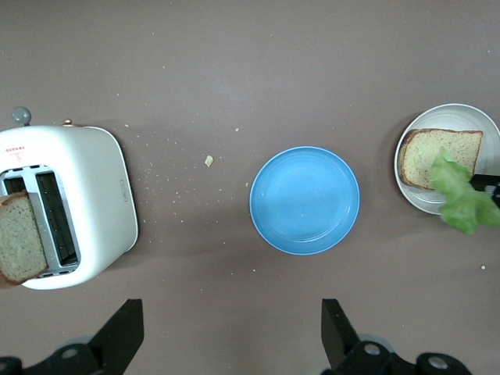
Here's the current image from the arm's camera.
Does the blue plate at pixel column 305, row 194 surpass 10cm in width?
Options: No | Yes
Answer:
Yes
